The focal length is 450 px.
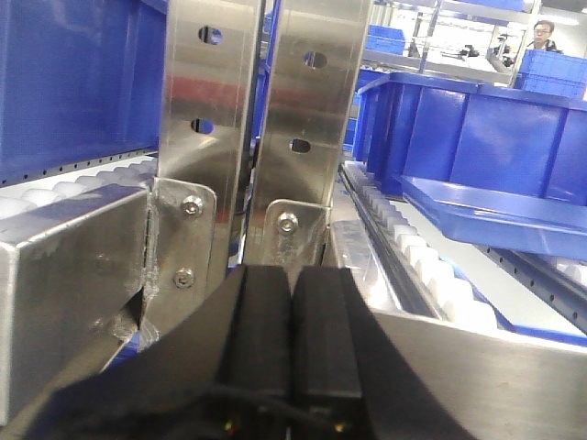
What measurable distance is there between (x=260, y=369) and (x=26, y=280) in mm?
89

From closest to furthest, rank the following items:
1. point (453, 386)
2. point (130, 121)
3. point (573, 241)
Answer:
point (453, 386)
point (573, 241)
point (130, 121)

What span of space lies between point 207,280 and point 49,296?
0.133m

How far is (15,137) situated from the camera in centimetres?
31.6

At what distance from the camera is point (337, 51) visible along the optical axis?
9.33 inches

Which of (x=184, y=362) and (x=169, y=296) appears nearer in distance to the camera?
(x=184, y=362)

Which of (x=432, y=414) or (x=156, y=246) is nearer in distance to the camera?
(x=432, y=414)

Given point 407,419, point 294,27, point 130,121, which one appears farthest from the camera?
point 130,121

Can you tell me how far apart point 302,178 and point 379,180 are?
0.463 metres

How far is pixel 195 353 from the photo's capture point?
7.3 cm

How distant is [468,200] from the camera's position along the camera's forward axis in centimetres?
45.0

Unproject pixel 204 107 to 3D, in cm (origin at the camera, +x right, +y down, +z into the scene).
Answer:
(-4.3, -5.0, 24.7)

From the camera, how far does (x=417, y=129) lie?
2.088ft

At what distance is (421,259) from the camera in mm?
366

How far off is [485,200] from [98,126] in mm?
388

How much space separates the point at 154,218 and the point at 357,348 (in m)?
0.207

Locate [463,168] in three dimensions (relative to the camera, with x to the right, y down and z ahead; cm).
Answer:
(25.6, -4.5, 64.4)

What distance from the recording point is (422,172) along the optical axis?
65.0 cm

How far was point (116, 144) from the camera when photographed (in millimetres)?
475

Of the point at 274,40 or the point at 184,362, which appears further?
the point at 274,40

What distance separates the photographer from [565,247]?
385 mm

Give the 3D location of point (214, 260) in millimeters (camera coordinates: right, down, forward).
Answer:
(-41, 36, 271)

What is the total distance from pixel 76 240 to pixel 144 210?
0.315 feet
